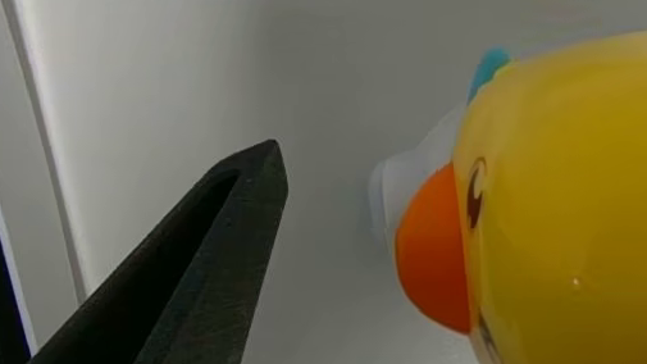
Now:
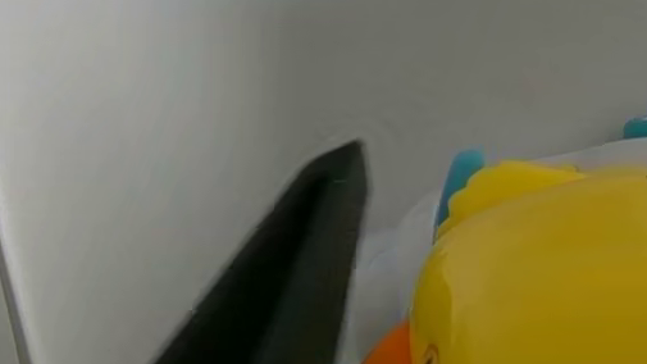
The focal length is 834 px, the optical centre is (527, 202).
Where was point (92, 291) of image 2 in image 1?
[141, 213]
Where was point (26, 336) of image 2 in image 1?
[79, 255]
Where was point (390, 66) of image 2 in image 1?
[414, 1]
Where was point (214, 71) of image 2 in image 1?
[254, 7]
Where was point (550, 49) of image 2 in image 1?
out of view
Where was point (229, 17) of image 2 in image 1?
out of view
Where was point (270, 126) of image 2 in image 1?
[305, 57]
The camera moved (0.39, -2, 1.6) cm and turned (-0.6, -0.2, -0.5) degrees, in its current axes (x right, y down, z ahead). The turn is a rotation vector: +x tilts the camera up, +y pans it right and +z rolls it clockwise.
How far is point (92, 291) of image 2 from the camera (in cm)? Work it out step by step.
Match in image 1: (141, 213)
Lens distortion: small
Without the rotation = (141, 213) rotated by (0.6, 0.2, 0.5) degrees = (145, 201)
Disparity in y = 201 - 291 = -90 px
Pixels from centre = 201 - 202 = -1 px
Depth = (focal length * move down - pixels from centre * move ahead) / disparity = (834 * (-2) - (-1) * 1.6) / (-90) = (-1668 - (-1.6)) / (-90) = -1666.4 / (-90) = 18.5 cm
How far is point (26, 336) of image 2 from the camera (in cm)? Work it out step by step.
Match in image 1: (79, 255)
Lens distortion: small
Without the rotation = (79, 255) rotated by (0.6, 0.2, 0.5) degrees = (83, 242)
Disparity in y = 242 - 336 = -94 px
Pixels from centre = 242 - 202 = 40 px
Depth = (focal length * move down - pixels from centre * move ahead) / disparity = (834 * (-2) - 40 * 1.6) / (-94) = (-1668 - 64) / (-94) = -1732 / (-94) = 18.4 cm
